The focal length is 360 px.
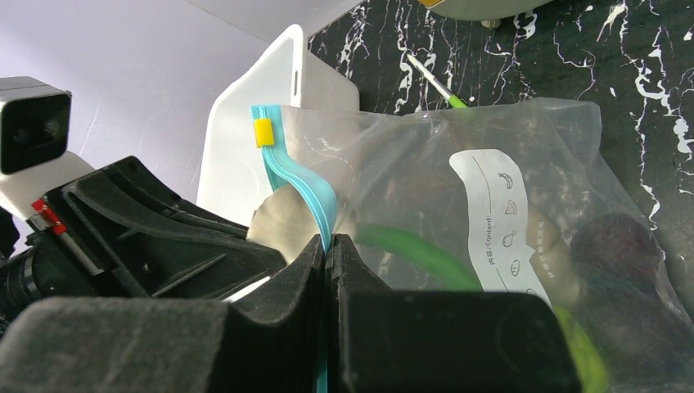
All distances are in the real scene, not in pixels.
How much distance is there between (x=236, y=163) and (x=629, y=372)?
2.098 ft

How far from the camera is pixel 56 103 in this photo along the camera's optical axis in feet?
0.622

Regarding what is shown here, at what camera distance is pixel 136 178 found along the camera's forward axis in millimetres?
213

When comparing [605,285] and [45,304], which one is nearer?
[45,304]

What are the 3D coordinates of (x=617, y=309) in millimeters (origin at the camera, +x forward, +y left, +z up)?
(270, -208, -84)

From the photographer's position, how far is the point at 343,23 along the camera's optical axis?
66.9cm

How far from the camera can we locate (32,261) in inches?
7.95

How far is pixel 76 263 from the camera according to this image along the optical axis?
18.9 centimetres

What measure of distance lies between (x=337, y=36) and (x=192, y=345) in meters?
0.720

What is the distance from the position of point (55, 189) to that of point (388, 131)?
190 mm

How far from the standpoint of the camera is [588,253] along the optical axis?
0.289m

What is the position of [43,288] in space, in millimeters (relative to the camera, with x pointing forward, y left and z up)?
(202, 175, -51)

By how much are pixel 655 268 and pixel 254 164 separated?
2.064 feet

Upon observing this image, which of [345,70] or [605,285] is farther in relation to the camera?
[345,70]

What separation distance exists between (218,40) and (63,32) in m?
0.273

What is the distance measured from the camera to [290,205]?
0.202m

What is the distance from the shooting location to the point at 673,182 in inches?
10.65

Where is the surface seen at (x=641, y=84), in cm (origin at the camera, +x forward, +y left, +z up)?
(29.8, -25.0, 9.8)

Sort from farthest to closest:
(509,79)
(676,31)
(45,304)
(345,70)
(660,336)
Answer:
(345,70) > (509,79) > (676,31) > (660,336) > (45,304)

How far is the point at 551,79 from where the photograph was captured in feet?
1.166

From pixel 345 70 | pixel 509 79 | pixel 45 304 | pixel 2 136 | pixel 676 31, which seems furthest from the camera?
pixel 345 70

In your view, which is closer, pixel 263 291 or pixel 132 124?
pixel 263 291
